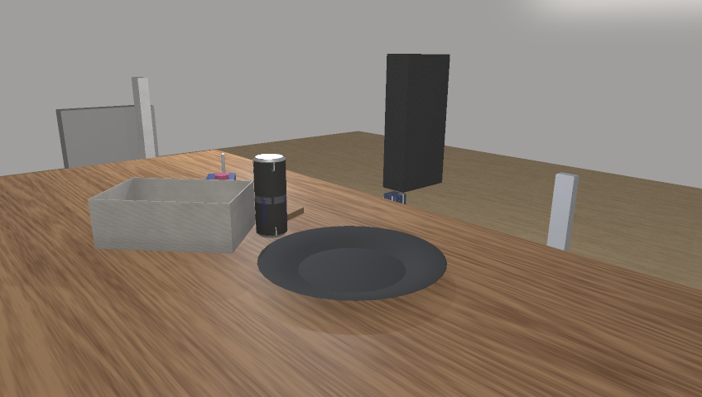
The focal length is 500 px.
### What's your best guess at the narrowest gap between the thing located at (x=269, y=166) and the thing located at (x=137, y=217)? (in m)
0.014 m

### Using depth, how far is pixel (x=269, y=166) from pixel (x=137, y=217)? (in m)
0.214 m

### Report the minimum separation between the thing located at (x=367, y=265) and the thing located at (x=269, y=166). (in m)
0.045 m

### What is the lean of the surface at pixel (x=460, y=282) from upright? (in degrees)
90°

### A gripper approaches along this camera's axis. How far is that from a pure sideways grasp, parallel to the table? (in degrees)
16°

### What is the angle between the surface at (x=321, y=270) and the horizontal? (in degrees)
0°

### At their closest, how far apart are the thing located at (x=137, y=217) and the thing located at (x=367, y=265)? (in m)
0.060 m

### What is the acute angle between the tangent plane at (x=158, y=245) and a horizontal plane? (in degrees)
90°

